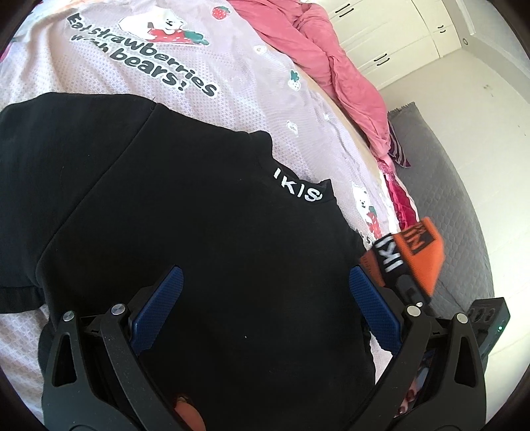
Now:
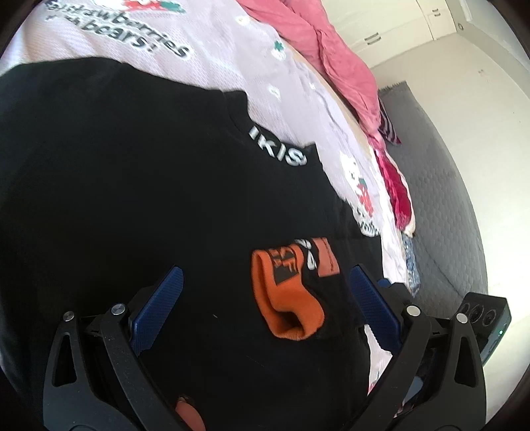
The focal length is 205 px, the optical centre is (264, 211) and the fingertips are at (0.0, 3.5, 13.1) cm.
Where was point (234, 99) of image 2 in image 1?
[259, 141]
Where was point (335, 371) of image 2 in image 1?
[338, 375]
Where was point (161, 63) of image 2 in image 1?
[192, 102]
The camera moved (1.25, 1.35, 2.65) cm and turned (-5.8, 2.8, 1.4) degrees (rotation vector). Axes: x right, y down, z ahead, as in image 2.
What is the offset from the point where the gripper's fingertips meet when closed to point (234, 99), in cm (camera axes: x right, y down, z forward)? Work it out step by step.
Match in image 1: (259, 141)
Lens distortion: too large to triangulate
Depth by eye: about 18.2 cm
Right of the camera: about -3.1 cm
Down from the camera: about -11.2 cm
From the fingertips = (right, down, depth) - fingertips = (-3.1, -11.2, 18.2) - (0.0, 3.5, 13.1) = (-3.1, -14.7, 5.1) cm
Would the fingertips close on that exact spot? no
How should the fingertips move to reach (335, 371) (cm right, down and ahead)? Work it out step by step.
Match in image 1: (338, 375)
Lens distortion: too large to triangulate
Depth by eye: about 17.1 cm
Right of the camera: about 8.1 cm
Down from the camera: about 18.5 cm
From the fingertips = (right, down, depth) - fingertips = (8.1, 18.5, 17.1) - (0.0, 3.5, 13.1) = (8.1, 15.0, 4.0) cm
Would the fingertips close on that exact spot? no
